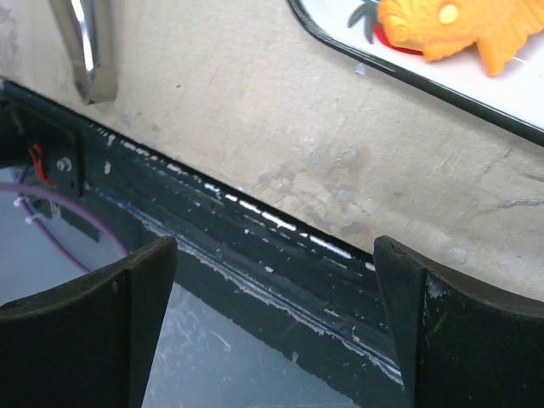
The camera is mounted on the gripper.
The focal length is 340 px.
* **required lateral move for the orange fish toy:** right
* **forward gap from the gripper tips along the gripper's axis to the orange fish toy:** 5.2 centimetres
